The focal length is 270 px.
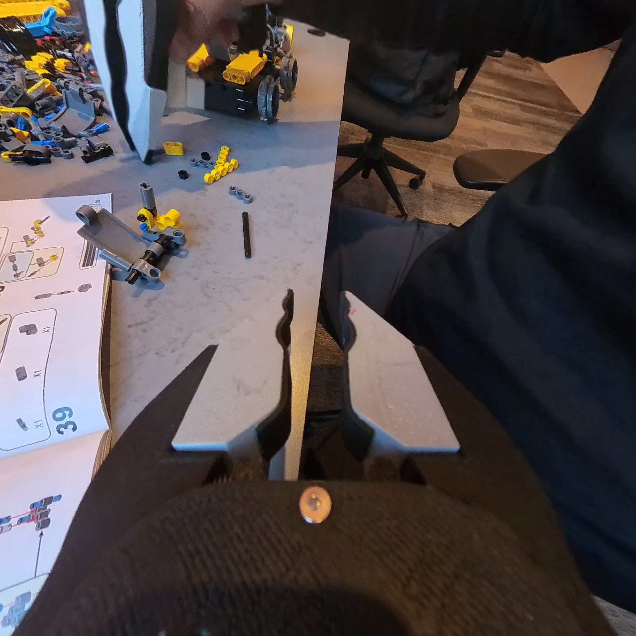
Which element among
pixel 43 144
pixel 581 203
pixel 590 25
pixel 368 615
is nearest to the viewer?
pixel 368 615

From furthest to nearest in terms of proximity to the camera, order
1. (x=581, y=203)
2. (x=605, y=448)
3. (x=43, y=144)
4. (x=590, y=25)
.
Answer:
(x=590, y=25)
(x=43, y=144)
(x=581, y=203)
(x=605, y=448)

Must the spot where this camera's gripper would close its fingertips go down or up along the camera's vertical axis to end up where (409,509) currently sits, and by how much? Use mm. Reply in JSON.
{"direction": "down", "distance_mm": 50}

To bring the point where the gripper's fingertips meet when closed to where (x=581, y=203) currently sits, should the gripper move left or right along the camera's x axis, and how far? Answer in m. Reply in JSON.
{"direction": "right", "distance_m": 0.170}

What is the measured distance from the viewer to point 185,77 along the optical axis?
206 millimetres

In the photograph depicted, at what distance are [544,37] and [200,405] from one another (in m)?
0.443

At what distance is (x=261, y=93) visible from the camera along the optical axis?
27.1cm

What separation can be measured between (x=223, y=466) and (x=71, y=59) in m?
0.471

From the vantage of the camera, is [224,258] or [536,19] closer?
[224,258]

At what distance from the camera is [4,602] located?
0.286 feet

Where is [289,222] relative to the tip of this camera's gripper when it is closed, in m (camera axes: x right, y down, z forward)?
(-0.024, -0.066, 0.073)

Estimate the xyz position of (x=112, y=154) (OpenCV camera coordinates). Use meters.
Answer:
(-0.181, -0.143, 0.234)

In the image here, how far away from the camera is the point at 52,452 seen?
11.7cm

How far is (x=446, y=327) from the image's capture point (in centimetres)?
22.1

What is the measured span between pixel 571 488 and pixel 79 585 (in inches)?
8.81

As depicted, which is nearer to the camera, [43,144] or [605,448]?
[605,448]

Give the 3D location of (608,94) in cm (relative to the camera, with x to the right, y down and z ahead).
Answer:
(19.5, -15.0, 17.9)

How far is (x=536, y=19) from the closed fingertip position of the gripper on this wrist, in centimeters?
35.8

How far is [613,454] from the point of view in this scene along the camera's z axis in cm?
14.0

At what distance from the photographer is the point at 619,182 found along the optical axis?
0.508 ft

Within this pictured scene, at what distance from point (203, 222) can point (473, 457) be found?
22.2 centimetres

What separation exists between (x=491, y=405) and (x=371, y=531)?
0.181 meters

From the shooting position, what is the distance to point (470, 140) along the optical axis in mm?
1914

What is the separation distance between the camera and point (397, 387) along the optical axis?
7.9 centimetres

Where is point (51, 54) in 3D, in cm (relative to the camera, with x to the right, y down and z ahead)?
(-29.3, -28.9, 29.4)

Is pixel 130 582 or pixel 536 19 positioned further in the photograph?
pixel 536 19

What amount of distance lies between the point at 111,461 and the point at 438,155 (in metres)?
2.142
